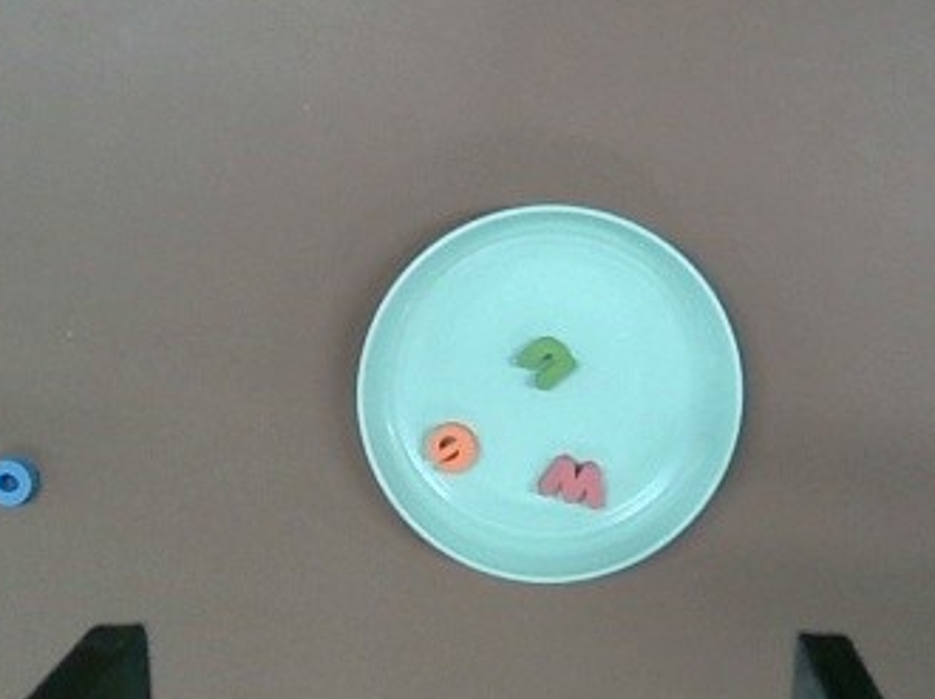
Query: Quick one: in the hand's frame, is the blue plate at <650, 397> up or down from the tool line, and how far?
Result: Down by 0.062 m
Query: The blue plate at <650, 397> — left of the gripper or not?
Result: No
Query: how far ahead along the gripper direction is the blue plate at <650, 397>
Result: Approximately 0.413 m
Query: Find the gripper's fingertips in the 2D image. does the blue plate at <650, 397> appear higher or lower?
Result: Higher
